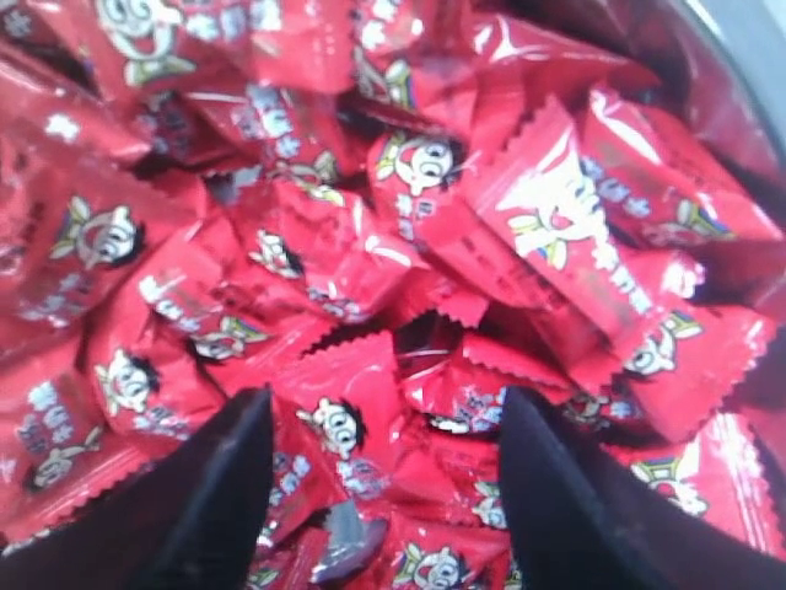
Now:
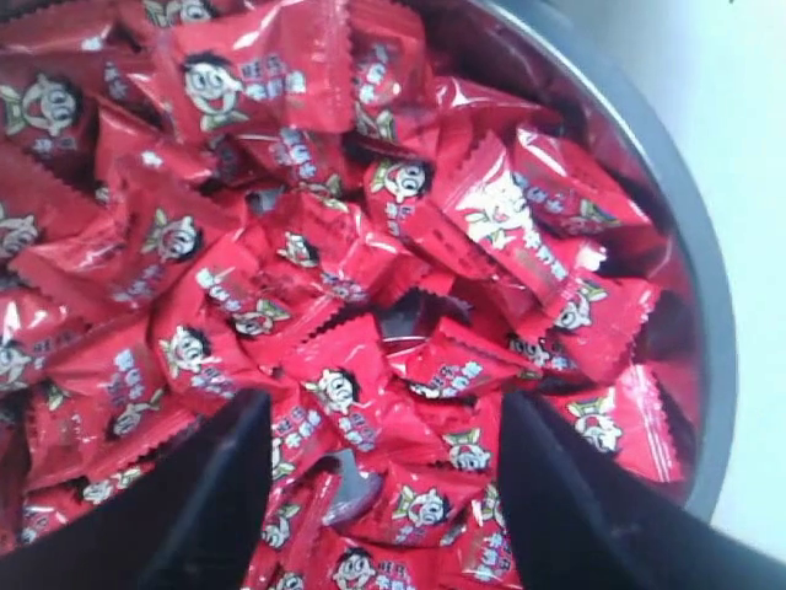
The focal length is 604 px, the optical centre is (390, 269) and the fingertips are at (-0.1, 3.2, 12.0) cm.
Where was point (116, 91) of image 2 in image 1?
[15, 26]
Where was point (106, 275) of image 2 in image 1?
[6, 288]
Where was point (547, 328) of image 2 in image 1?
[613, 373]
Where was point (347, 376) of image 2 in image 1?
[350, 412]
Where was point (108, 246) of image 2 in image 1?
[3, 249]
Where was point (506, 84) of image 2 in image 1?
[575, 26]
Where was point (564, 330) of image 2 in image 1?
[636, 374]
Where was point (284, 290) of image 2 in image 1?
[257, 306]
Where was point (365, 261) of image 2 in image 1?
[366, 273]
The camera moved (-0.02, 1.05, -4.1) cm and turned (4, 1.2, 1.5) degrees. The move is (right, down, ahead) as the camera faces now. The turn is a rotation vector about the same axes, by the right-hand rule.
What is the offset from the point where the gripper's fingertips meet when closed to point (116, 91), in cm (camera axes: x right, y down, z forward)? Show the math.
In image 1: (15, 26)
Lens distortion: small
Corrected for the turn = (15, 26) rotated by (-4, -1.2, -1.5) degrees = (1, 81)
Disparity in x = 1 - 116 = -115 px
Pixels from centre = 1 - 390 = -389 px
Depth = (focal length × move right - pixels from centre × move ahead) / disparity = (604 × (-0.02) - (-389) × (-4.1)) / (-115) = (-12.08 - 1594.9) / (-115) = -1606.98 / (-115) = 14.0 cm
Right of the camera = (x - centre x) × depth / focal length = (116 - 390) × 14.0 / 604 = -6.4 cm
Down from the camera = (y - centre y) × depth / focal length = (91 - 269) × 14.0 / 604 = -4.1 cm
From the fingertips = (right, down, depth) - fingertips = (-6.4, -4.1, 14.0) - (-0.1, 3.2, 12.0) = (-6.3, -7.3, 2.0) cm
If I closed now, would that point be between the fingertips? no
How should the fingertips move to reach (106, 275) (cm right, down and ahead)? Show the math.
In image 1: (6, 288)
Lens distortion: small
Corrected for the turn = (6, 288) rotated by (-4, -1.2, -1.5) degrees = (-13, 341)
Disparity in x = -13 - 106 = -119 px
Pixels from centre = -13 - 390 = -403 px
Depth = (focal length × move right - pixels from centre × move ahead) / disparity = (604 × (-0.02) - (-403) × (-4.1)) / (-119) = (-12.08 - 1652.3) / (-119) = -1664.38 / (-119) = 14.0 cm
Right of the camera = (x - centre x) × depth / focal length = (106 - 390) × 14.0 / 604 = -6.6 cm
Down from the camera = (y - centre y) × depth / focal length = (275 - 269) × 14.0 / 604 = 0.1 cm
From the fingertips = (right, down, depth) - fingertips = (-6.6, 0.1, 14.0) - (-0.1, 3.2, 12.0) = (-6.5, -3.1, 2.0) cm
If I closed now, would that point be between the fingertips? no
